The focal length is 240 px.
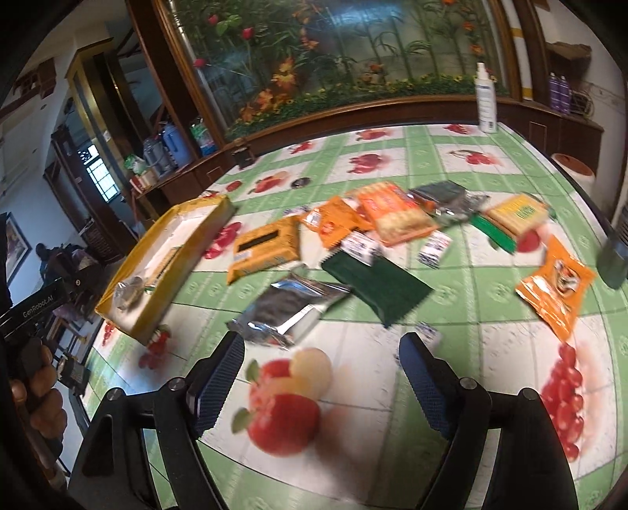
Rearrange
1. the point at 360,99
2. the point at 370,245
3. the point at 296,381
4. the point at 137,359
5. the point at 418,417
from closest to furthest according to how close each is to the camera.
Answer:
the point at 418,417 < the point at 296,381 < the point at 370,245 < the point at 137,359 < the point at 360,99

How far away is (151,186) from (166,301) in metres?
1.865

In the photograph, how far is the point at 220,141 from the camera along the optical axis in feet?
4.288

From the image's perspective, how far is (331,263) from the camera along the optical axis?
0.226m

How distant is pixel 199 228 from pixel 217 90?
138.8 centimetres

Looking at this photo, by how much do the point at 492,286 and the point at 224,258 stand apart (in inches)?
12.56

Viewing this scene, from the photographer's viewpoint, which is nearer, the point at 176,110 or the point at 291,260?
the point at 291,260

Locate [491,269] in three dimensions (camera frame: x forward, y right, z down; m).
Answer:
(0.176, 0.152, 0.000)

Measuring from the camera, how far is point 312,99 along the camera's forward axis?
1090mm

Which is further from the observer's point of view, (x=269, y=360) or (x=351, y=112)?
(x=351, y=112)

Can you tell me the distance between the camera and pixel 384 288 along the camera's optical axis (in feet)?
0.633

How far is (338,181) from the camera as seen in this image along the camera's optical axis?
379 mm

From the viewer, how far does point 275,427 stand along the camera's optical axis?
14.4 centimetres

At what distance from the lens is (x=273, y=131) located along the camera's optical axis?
3.897 ft

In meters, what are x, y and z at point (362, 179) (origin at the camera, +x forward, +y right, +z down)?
(0.357, 0.065, -0.142)

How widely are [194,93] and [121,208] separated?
331.0 centimetres

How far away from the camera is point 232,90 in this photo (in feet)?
3.607

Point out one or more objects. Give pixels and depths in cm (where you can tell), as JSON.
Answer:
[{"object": "dark green pack", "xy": [375, 283], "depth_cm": 19.9}, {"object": "white spray bottle", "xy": [485, 100], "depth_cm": 33.3}, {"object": "orange cracker pack", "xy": [394, 214], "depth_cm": 23.8}, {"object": "green checked fruit-print cloth", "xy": [490, 157], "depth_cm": 31.0}, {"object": "orange bag", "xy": [555, 288]}, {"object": "yellow-rimmed white tray", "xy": [184, 251], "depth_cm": 31.1}]
